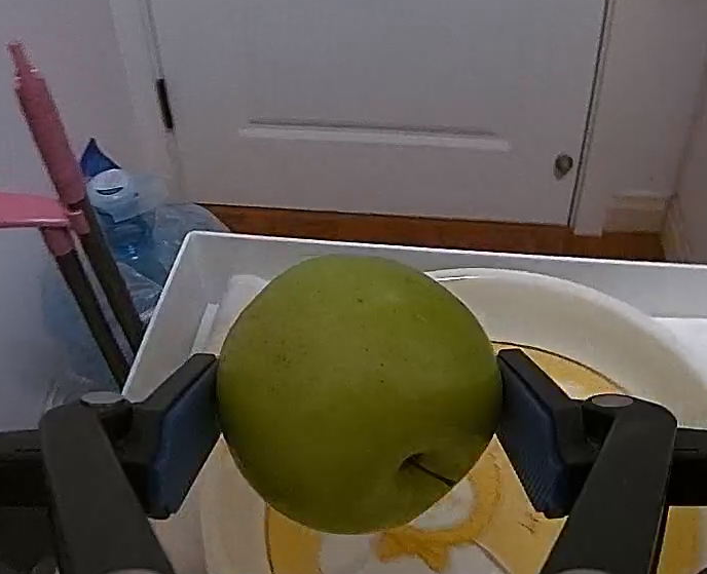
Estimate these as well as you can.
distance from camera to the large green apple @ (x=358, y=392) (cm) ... 12.1
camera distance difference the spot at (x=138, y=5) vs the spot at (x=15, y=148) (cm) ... 21.8
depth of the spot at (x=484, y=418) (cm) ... 13.0
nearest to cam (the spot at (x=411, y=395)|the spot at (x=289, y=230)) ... spot at (x=411, y=395)
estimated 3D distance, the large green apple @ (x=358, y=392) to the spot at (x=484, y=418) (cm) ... 2.5
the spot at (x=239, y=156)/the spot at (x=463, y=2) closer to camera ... spot at (x=463, y=2)
